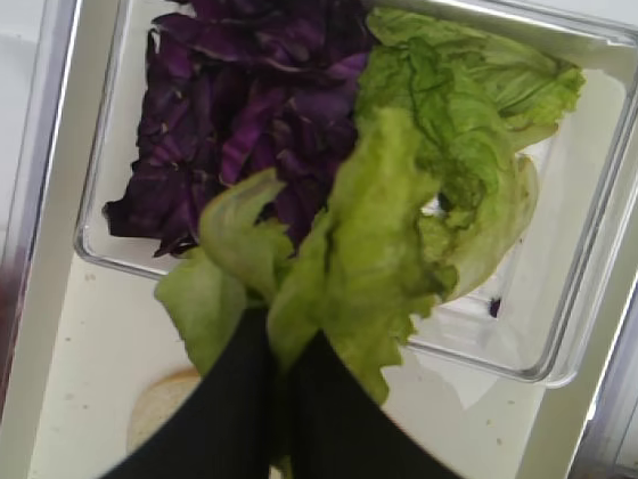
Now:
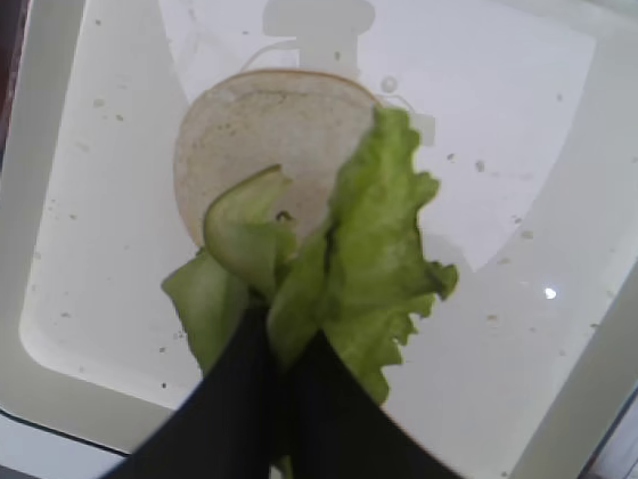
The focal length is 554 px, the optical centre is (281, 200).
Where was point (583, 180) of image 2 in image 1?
[449, 441]
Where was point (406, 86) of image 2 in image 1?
hidden
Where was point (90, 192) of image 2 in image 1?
[61, 468]
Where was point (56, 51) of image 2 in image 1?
[34, 369]
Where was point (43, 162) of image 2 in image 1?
[24, 448]
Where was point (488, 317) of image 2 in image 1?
out of view
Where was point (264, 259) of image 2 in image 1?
moved
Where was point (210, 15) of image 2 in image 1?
[149, 331]
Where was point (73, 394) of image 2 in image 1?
out of view
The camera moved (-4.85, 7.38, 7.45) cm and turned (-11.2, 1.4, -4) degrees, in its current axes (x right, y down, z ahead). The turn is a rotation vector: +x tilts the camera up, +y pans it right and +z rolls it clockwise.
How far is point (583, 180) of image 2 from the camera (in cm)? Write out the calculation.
Same point in image 1: (449, 441)
Lens distortion: small
With the camera's turn undone = (449, 441) rotated by (11.2, -1.4, 4) degrees = (412, 329)
Shift in x = 412 − 583 = -171 px
Pixels from centre = 412 − 281 = 131 px
Depth = (focal length × move right − pixels from centre × move ahead) ÷ shift = (554 × (-4.85) − 131 × 7.45) ÷ (-171) = (-2686.9 − 975.95) ÷ (-171) = -3662.85 ÷ (-171) = 21.4 cm
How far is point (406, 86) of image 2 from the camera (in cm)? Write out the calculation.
Same point in image 1: hidden, so can't triangulate
Depth ≈ 21.0 cm
